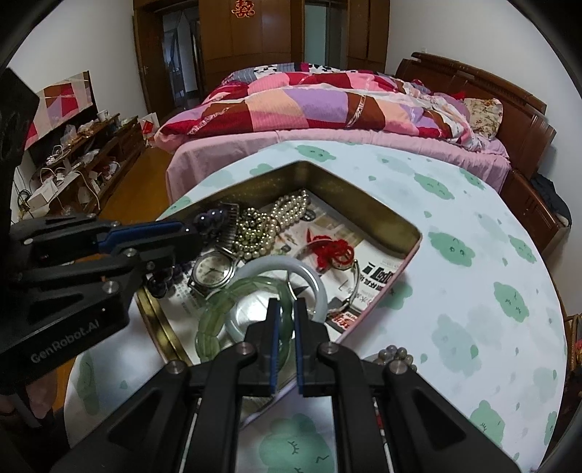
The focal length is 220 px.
How far back from the lens is the surface at (x=295, y=110)? The surface at (x=295, y=110) sits about 710 mm away.
I'd like the distance from the camera to the surface at (x=218, y=139). Estimated at 707 mm.
Tell me the distance from the viewpoint to the surface at (x=369, y=136). It's 757 mm away.
How far back from the lens is the surface at (x=152, y=115)? That's 2091 mm.
Which of the two, the surface at (x=242, y=140) or the surface at (x=232, y=229), is further from the camera? The more distant is the surface at (x=242, y=140).
The surface at (x=242, y=140) from the surface at (x=218, y=139), distance? roughly 92 mm
Tell me how far into the scene the surface at (x=231, y=289) sits, measured from the camera. 138 mm or so.
